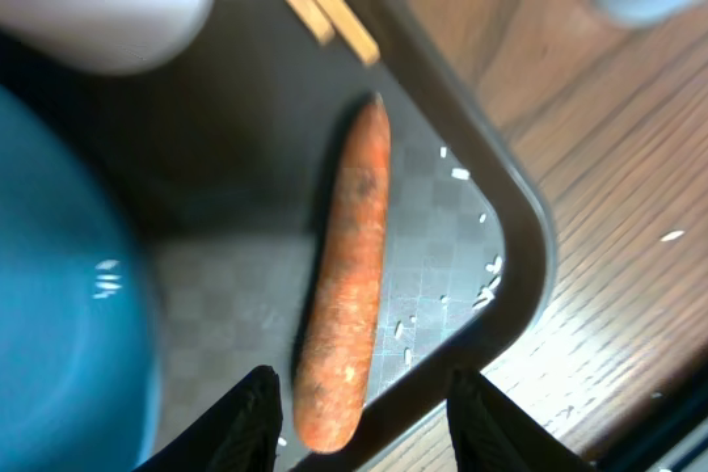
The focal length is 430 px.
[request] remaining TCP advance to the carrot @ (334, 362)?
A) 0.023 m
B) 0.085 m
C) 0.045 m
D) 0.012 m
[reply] C)
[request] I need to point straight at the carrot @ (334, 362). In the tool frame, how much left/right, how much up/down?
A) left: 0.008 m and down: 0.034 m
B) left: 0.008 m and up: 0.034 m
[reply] A)
